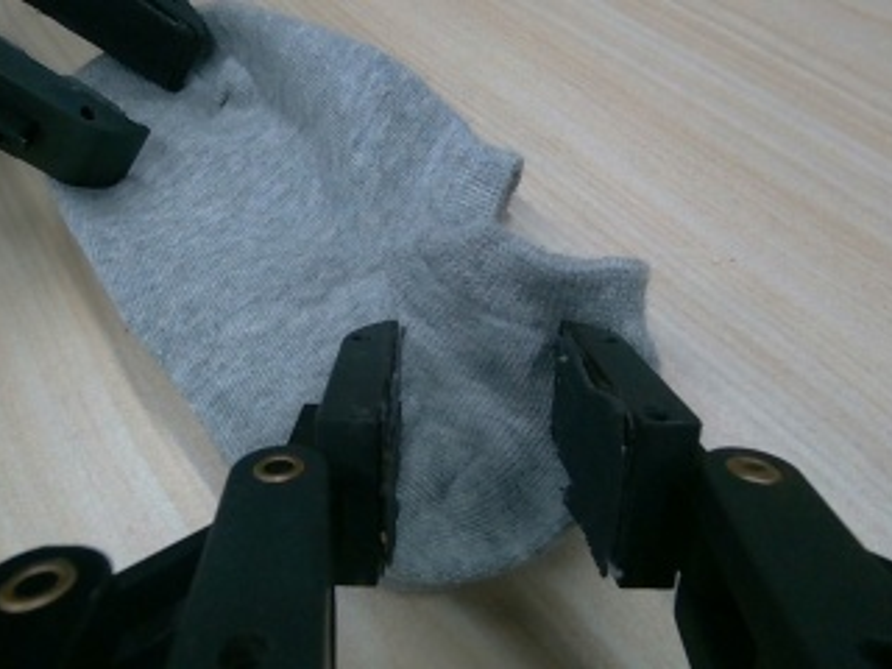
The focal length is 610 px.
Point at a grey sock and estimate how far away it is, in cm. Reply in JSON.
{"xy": [296, 224], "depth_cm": 12.5}
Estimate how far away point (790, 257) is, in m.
0.129
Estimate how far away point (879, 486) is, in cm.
10.6
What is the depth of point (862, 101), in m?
0.146
